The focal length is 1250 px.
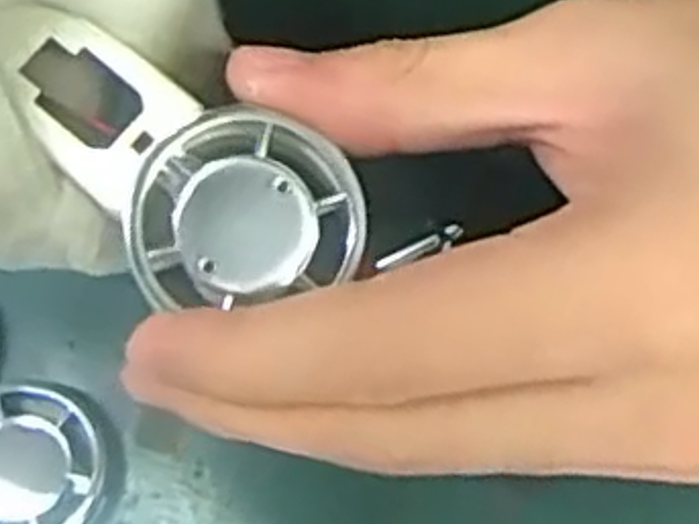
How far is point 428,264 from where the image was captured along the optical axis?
0.18 meters

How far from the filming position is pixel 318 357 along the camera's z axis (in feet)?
0.59

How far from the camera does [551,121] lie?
19.4 centimetres

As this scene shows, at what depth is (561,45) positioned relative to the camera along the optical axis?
20.0cm

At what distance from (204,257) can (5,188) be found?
1.32 inches

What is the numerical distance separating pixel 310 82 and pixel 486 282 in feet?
0.15

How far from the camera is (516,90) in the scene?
19.8cm

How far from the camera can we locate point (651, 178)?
17.7cm

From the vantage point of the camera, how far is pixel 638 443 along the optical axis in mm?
184

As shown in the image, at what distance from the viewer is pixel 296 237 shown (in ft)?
0.67

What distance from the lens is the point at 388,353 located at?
0.18 m

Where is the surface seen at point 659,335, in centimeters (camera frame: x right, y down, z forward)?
(4.2, 1.0, 16.8)

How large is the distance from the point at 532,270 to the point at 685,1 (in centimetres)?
5.8

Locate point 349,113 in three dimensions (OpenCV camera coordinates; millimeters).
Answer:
(0, -24, 201)

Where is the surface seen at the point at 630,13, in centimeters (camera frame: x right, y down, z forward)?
(4.6, -4.0, 20.1)
